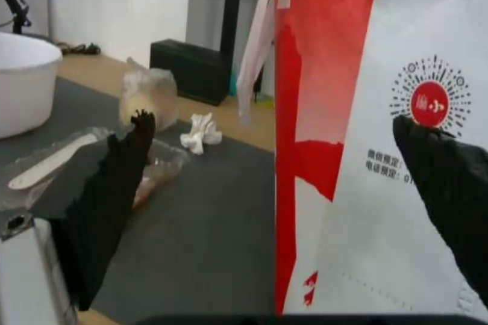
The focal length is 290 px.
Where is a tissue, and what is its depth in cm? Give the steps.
Location: (200, 133)
Edges: (181, 145), (214, 123)
Size in the image = √((214 − 181)² + (145 − 123)²) = 40 px
Real size ≈ 7.6 cm
Distance from the camera = focal length × real size ÷ size in the image = 290 × 7.6 ÷ 40 = 55.1 cm
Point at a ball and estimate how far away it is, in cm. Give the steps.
Location: (148, 93)
Edges: (121, 93), (177, 97)
Size in the image = √((177 − 121)² + (97 − 93)²) = 56 px
Real size ≈ 10.2 cm
Distance from the camera = focal length × real size ÷ size in the image = 290 × 10.2 ÷ 56 = 52.8 cm
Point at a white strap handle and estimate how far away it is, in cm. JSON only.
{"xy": [260, 35], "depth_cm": 25.6}
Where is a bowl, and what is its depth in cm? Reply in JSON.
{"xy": [4, 80], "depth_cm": 43.0}
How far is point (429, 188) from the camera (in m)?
0.100
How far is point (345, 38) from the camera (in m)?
0.192
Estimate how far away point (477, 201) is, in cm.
8.1
